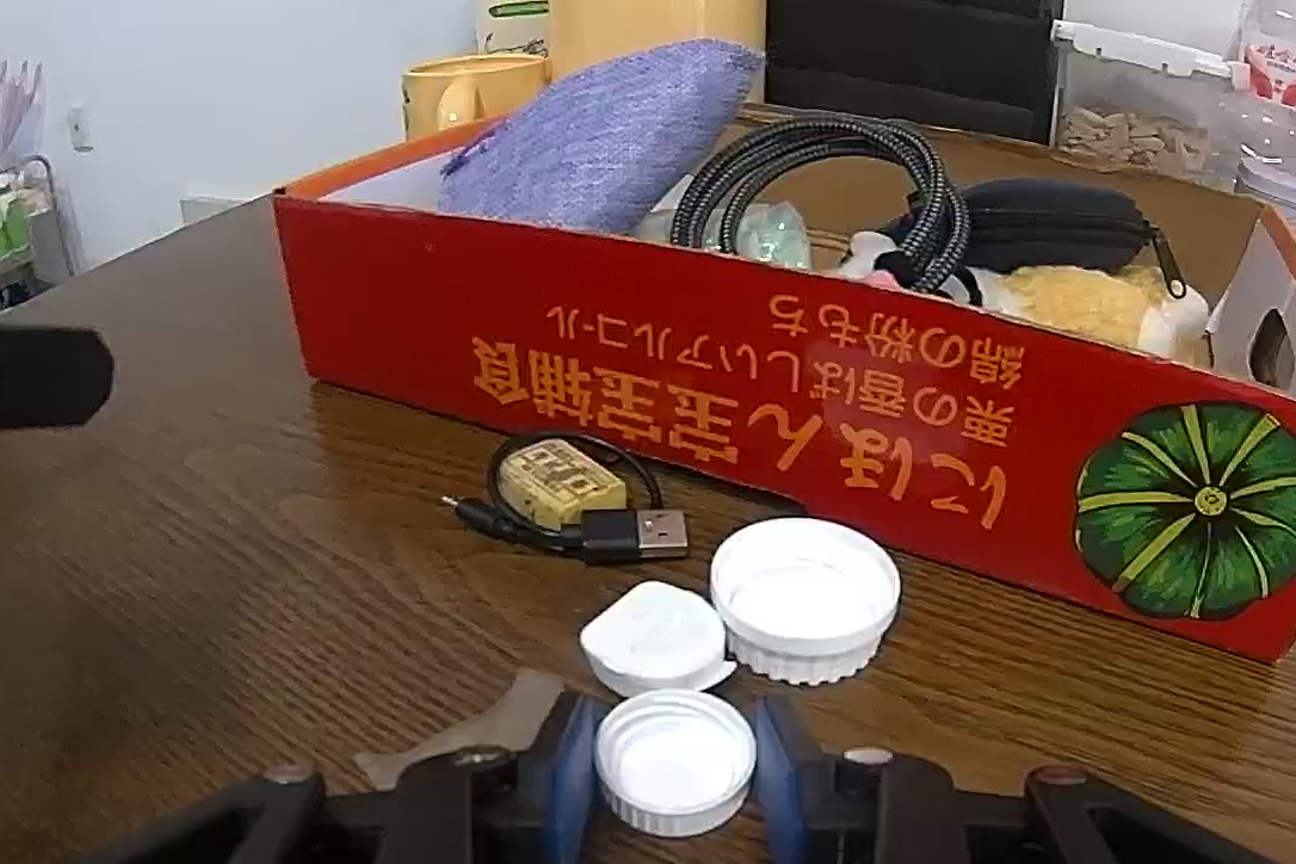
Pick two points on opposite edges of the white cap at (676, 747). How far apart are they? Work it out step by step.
Physical size ≈ 2.5 cm
Edge pixels: (676, 691), (676, 837)
Apparent size = 837 - 691 = 146 px
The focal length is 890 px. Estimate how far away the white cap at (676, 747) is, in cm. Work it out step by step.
Distance from the camera = focal length × physical size / apparent size = 890 × 2.5 / 146 = 15.2 cm
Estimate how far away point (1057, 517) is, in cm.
19.4
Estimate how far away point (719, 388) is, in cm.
22.1
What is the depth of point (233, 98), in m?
1.044
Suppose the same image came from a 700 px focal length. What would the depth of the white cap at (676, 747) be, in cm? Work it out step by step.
Distance from the camera = focal length × physical size / apparent size = 700 × 2.5 / 146 = 12.0 cm
